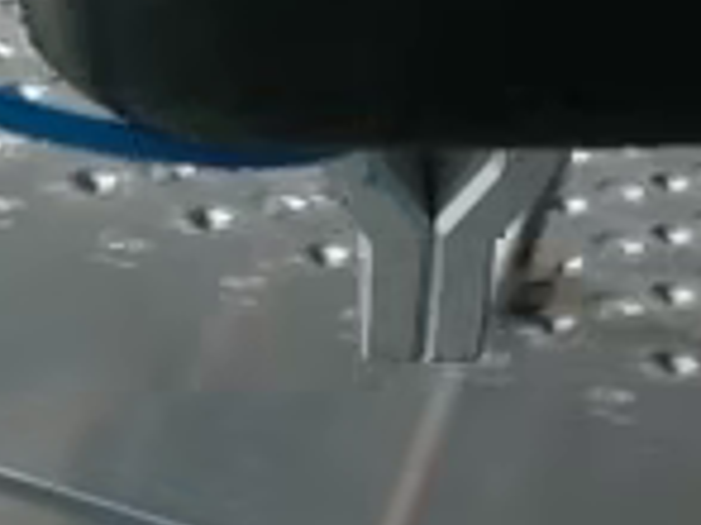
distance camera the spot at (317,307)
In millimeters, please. 226 mm
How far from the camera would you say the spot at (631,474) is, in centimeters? 21.3 cm
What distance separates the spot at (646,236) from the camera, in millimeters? 270 mm
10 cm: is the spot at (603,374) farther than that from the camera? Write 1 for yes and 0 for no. 1
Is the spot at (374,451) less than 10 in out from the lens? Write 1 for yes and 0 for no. 1
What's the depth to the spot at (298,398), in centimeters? 20.8 cm
